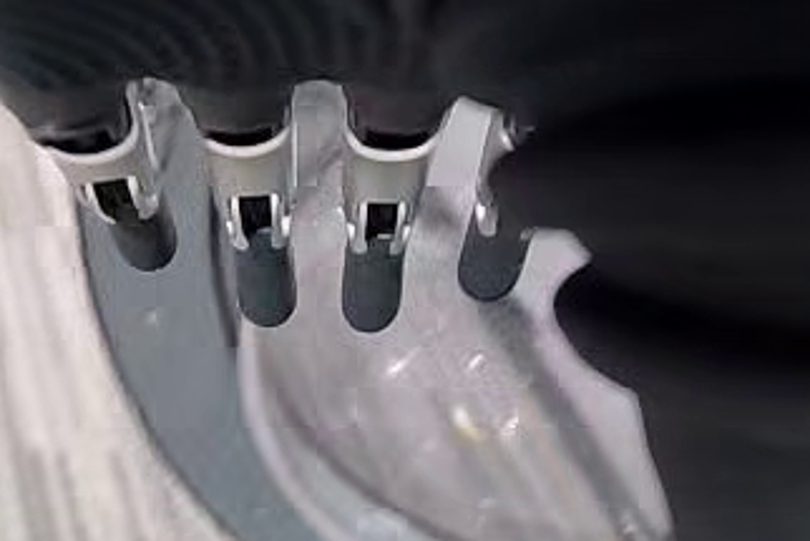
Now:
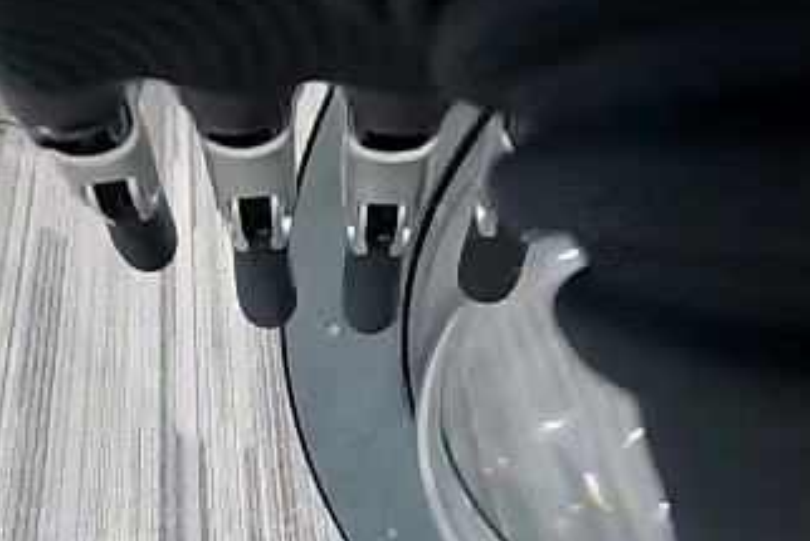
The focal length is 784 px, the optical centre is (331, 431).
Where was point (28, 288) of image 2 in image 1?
out of view
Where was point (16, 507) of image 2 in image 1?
out of view
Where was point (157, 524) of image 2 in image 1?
out of view
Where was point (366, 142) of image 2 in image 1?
on the gripper
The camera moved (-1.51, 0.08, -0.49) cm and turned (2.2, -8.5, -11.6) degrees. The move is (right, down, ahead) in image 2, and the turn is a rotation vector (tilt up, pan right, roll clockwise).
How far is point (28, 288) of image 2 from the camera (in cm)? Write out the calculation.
Match in image 1: out of view, so can't triangulate
Estimated depth ≈ 70.5 cm
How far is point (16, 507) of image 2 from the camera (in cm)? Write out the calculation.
Match in image 1: out of view, so can't triangulate
Estimated depth ≈ 58.4 cm
